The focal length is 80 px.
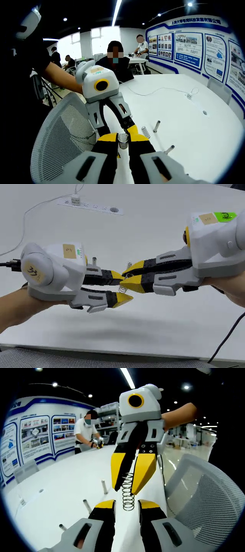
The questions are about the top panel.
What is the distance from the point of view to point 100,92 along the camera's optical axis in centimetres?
15.2

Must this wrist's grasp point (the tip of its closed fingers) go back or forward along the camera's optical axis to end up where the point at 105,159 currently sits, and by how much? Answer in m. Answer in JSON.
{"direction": "back", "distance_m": 0.080}

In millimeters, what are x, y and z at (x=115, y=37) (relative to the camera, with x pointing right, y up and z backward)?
(-473, 3182, -3666)

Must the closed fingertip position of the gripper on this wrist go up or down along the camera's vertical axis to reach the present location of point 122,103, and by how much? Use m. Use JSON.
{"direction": "up", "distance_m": 0.042}

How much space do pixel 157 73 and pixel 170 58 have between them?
44.85 inches

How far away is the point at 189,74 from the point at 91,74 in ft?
8.88

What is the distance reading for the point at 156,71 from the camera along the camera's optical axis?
3.85m

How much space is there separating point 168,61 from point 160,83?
276.8cm

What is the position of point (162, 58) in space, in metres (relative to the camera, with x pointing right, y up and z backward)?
(1.698, 1.606, -2.964)

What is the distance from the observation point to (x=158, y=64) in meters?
3.42

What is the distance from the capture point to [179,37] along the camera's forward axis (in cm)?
164.1

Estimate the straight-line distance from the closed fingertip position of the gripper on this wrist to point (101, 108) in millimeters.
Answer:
78

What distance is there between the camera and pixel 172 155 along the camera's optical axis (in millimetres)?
172

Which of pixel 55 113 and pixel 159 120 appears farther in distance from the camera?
pixel 159 120

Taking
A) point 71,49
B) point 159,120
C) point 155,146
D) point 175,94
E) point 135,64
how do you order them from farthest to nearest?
point 71,49 → point 135,64 → point 175,94 → point 159,120 → point 155,146

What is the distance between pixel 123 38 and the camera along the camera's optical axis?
3711mm

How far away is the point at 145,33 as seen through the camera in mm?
3631

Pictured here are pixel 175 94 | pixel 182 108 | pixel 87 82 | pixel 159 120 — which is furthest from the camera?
pixel 175 94

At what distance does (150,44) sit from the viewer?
359.5 cm

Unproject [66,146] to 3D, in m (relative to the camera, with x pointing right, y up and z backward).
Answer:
(-0.174, -0.154, -0.159)

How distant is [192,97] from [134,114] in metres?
0.46

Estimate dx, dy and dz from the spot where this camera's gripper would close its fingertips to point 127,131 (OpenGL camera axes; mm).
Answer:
(3, -7, -17)

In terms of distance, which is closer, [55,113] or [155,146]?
[55,113]

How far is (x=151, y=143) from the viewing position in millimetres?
228

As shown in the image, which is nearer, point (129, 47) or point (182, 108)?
point (182, 108)

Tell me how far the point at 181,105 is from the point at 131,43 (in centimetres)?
463.9

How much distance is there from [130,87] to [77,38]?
16.063ft
